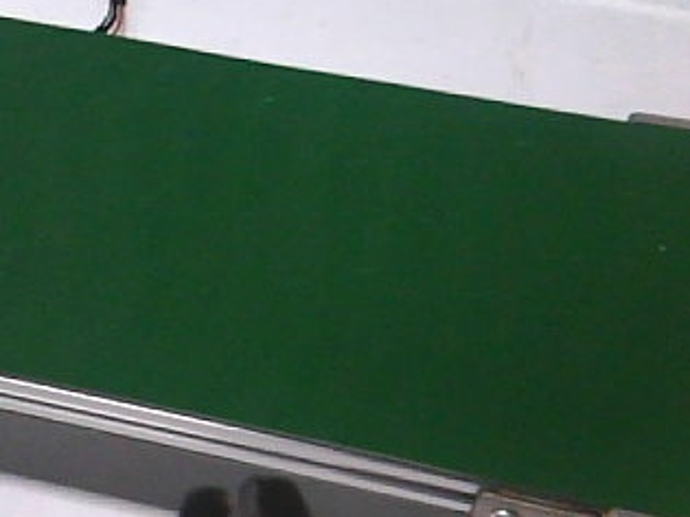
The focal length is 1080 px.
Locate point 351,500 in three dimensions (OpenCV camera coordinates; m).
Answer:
(0.002, 0.073, 0.325)

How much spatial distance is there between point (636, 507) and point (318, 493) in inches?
3.51

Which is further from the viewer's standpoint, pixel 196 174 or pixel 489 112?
pixel 489 112

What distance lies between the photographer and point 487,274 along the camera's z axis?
0.346 metres

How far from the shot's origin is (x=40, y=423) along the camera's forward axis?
0.326 metres

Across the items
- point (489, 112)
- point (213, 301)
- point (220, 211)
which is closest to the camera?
point (213, 301)

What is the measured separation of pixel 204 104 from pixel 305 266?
0.259 feet

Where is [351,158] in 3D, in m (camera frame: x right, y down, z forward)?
(0.002, -0.034, 0.372)

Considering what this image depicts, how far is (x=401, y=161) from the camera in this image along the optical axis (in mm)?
372

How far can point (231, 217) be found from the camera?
353 millimetres

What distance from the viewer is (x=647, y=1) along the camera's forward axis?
0.531 metres

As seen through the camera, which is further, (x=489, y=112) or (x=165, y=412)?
(x=489, y=112)

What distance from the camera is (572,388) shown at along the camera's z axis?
32.3 centimetres

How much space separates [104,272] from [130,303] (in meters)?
0.015

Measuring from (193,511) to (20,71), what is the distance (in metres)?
0.313

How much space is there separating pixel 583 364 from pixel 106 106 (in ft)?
0.605

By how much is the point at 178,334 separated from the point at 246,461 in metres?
0.044

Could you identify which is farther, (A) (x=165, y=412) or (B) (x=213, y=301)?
(B) (x=213, y=301)

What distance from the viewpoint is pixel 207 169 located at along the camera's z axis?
364 millimetres

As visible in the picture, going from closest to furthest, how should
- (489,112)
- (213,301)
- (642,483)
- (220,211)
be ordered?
(642,483) < (213,301) < (220,211) < (489,112)

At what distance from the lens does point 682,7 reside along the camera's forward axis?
529mm

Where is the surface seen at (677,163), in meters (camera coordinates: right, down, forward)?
(0.111, -0.032, 0.379)

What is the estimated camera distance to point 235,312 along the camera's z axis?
331mm
